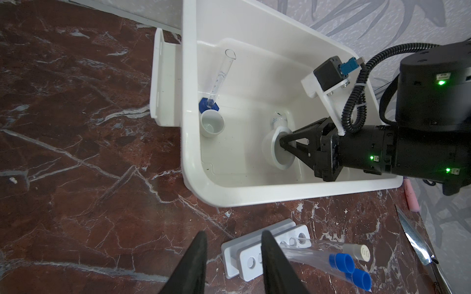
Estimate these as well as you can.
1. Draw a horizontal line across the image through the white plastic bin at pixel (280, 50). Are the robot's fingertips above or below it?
below
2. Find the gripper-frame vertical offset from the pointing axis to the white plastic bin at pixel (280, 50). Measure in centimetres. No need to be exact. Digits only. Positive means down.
-10
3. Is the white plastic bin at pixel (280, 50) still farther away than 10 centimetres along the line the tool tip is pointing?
yes
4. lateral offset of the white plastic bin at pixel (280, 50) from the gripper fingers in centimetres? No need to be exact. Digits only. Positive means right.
+8
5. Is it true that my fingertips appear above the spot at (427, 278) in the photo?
yes
